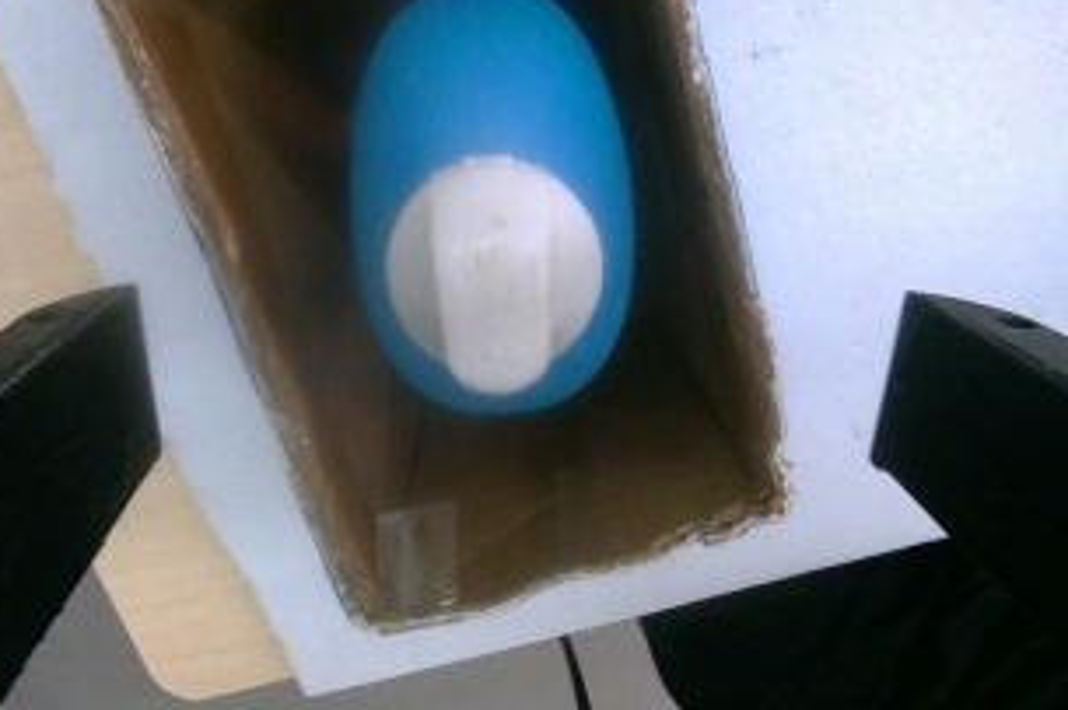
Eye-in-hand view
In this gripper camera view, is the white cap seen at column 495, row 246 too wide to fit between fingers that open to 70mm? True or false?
false
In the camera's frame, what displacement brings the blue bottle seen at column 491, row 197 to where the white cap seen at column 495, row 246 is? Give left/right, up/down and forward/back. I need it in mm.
0mm to the right, 7mm down and 3mm back
